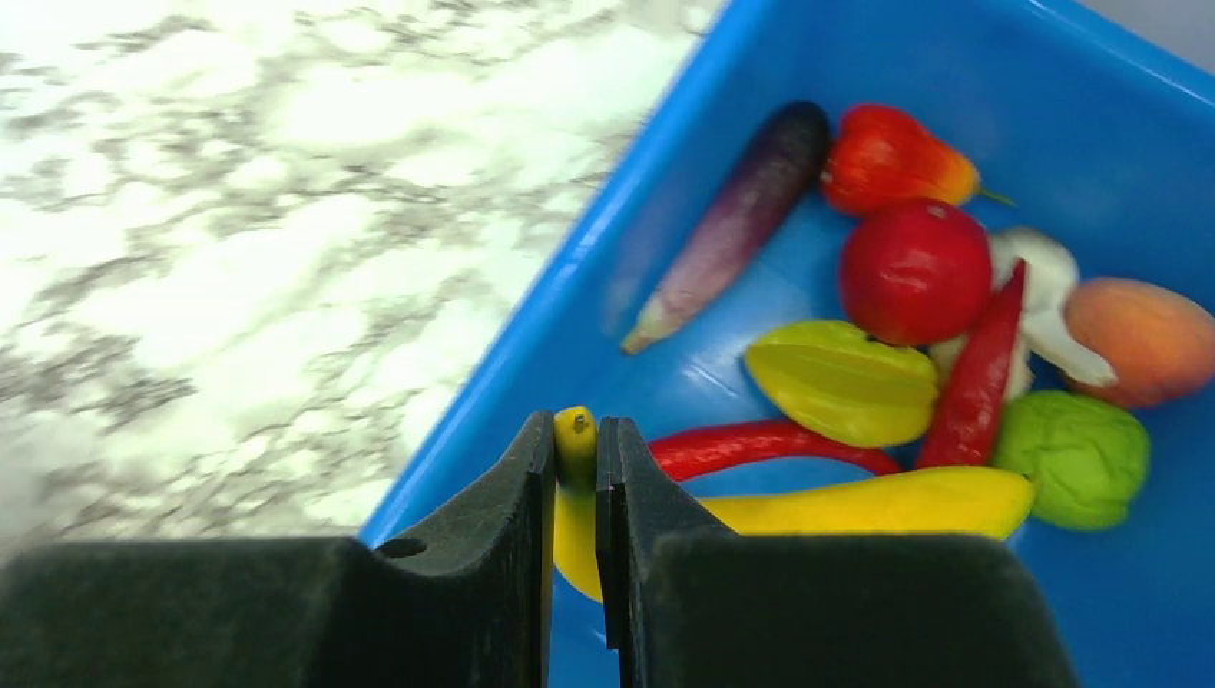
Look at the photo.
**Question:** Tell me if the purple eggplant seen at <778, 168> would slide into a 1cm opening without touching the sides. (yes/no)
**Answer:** no

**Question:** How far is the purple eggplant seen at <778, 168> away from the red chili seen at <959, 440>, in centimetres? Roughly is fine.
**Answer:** 16cm

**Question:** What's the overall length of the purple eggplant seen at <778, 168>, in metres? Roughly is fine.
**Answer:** 0.14m

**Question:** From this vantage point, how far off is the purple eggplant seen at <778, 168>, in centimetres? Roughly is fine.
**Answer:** 33cm

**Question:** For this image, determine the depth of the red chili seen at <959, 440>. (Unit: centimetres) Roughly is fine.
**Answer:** 30cm

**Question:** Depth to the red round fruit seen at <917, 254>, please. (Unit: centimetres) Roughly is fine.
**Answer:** 29cm

